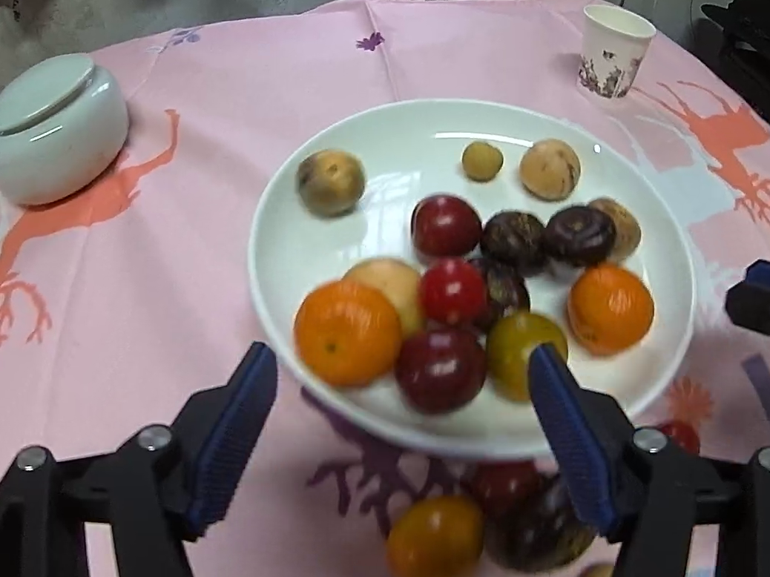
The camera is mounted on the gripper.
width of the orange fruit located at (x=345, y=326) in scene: 4.3 cm
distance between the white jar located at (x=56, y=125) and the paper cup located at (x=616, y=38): 46.0 cm
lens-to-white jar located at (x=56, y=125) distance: 25.9 cm
